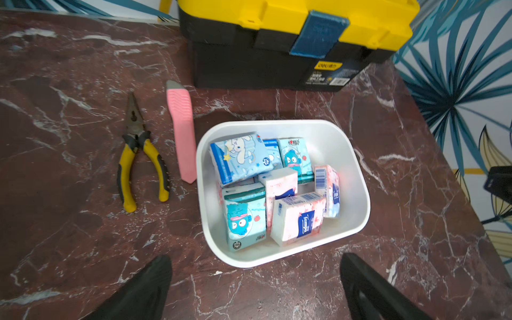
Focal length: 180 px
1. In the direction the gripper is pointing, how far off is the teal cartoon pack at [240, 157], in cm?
14.8
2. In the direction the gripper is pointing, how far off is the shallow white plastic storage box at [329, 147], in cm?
23.2
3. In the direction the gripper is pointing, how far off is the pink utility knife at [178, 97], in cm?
23.0
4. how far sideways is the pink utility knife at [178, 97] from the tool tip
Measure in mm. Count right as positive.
-121
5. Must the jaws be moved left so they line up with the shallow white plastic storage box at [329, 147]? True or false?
false
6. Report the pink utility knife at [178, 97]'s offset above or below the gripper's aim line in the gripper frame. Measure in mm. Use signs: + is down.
-42
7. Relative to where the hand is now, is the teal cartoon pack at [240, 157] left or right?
left
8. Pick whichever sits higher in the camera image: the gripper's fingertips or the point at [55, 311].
the gripper's fingertips
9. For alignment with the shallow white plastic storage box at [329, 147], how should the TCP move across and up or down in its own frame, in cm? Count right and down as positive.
(13.2, 3.9)
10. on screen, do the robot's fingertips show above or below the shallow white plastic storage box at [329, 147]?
below
